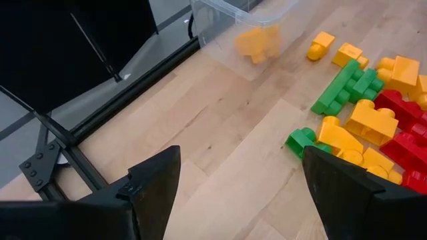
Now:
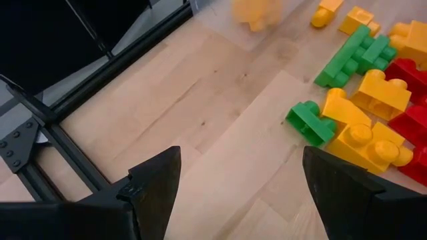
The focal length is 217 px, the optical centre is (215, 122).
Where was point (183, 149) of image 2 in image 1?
[191, 171]
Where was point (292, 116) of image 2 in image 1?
[291, 141]
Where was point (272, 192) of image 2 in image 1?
[273, 212]
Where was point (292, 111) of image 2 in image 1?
[291, 136]
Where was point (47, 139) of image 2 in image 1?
[66, 160]
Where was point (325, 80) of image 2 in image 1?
[321, 108]
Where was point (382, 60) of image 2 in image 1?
[371, 91]
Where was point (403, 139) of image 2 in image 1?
[392, 164]
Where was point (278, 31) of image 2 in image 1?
[277, 63]
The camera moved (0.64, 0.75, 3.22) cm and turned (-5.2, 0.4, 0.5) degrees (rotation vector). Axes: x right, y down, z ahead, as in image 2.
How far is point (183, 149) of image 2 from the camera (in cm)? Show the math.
Match in image 1: (191, 171)
Lens distortion: small
Corrected for the turn = (191, 171) rotated by (5.2, -0.4, -0.5) degrees = (190, 151)
Disparity in x = 190 - 183 = 7 px, too small to triangulate
Depth ≈ 31.3 cm
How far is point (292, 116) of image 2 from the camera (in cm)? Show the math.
Match in image 1: (291, 141)
Lens distortion: small
Corrected for the turn = (291, 141) rotated by (5.2, -0.4, -0.5) degrees = (289, 121)
Disparity in y = 121 - 116 = 5 px, too small to triangulate
Depth ≈ 31.0 cm
